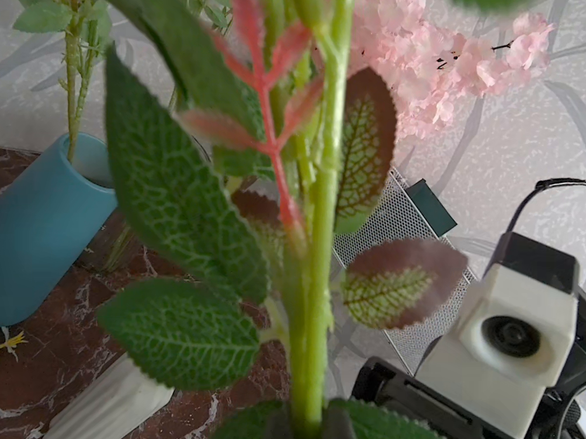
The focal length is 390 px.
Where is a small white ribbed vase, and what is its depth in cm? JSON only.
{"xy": [123, 396], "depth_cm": 34.9}
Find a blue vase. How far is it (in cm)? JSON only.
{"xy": [6, 265], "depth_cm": 37.9}
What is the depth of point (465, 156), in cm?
78.4
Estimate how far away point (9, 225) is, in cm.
36.7
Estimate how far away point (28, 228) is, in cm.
36.4
